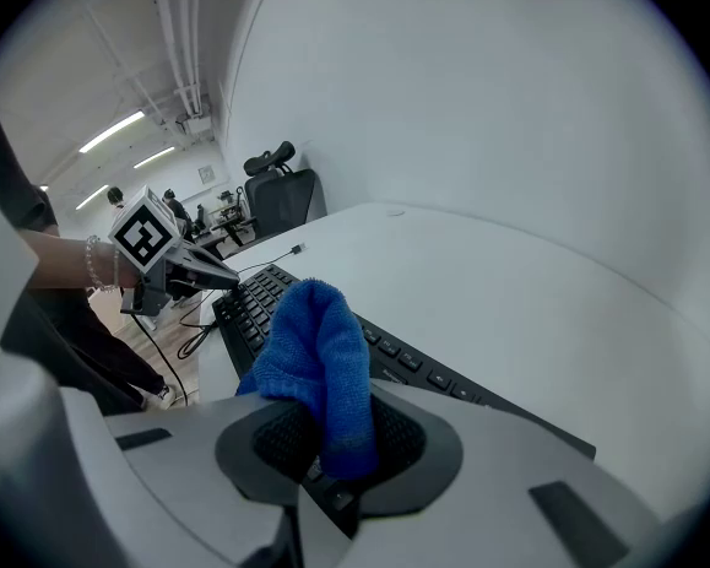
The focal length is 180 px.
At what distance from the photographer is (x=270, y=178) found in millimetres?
1110

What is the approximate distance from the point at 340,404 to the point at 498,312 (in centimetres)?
19.8

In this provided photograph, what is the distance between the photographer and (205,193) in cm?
351.3

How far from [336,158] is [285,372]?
84.6cm

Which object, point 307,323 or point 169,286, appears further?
point 169,286

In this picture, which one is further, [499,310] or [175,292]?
[175,292]

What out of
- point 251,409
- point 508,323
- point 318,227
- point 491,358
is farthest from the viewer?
point 318,227

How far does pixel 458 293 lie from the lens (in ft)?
0.71

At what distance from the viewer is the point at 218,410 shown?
5.6 cm

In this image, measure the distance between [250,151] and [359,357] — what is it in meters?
2.42

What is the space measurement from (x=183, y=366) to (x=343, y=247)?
1.75 m

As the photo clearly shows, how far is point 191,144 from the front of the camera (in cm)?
288.8

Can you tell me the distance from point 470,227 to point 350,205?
21.87 inches

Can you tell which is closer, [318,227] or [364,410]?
[364,410]

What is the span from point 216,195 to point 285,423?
5506mm

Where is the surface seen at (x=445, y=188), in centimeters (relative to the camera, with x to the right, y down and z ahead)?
(23.5, -24.5, 42.4)

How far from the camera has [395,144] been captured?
46.8 centimetres

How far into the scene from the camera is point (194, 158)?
10.227ft

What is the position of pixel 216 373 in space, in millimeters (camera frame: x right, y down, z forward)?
(-158, 103, 168)

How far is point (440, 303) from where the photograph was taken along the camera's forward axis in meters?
0.21

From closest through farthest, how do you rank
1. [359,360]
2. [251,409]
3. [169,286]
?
[251,409] < [359,360] < [169,286]

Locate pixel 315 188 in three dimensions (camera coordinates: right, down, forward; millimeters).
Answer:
(-213, -534, 951)

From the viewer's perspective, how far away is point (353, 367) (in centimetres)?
8.7
